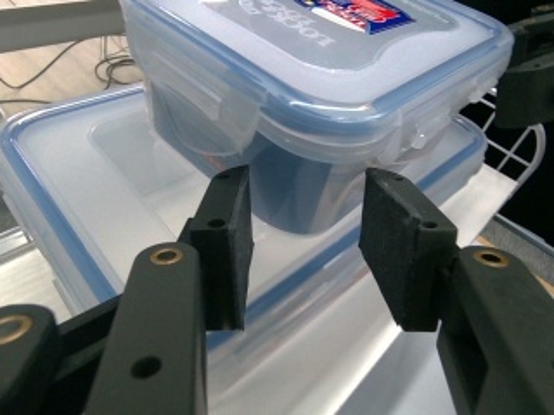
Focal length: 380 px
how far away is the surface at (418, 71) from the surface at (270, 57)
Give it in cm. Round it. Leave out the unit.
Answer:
5
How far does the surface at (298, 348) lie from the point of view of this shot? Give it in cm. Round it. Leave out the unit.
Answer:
16
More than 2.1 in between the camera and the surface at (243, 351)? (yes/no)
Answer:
yes
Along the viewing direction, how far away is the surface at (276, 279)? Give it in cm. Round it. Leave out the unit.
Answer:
13
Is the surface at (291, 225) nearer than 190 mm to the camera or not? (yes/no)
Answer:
yes
